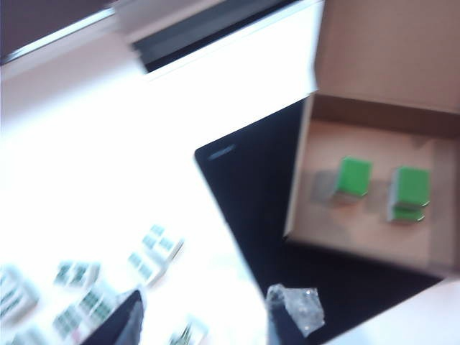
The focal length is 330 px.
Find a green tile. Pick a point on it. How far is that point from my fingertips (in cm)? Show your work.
Where the fingertips would meet: pixel (204, 304), depth: about 9.5 cm
Green tile: pixel (353, 177), depth: about 37.2 cm
Ahead = object depth - fingertip depth = 37.2 - 9.5 = 27.7 cm
Right of the fingertips: about 14.3 cm
Down from the fingertips: about -3.3 cm
Straight-line distance = sqrt(ahead^2 + right^2 + down^2) = sqrt(27.7^2 + 14.3^2 + (-3.3)^2) = 31.3 cm
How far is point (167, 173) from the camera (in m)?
0.447
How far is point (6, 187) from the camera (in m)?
0.460
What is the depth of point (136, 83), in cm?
50.0
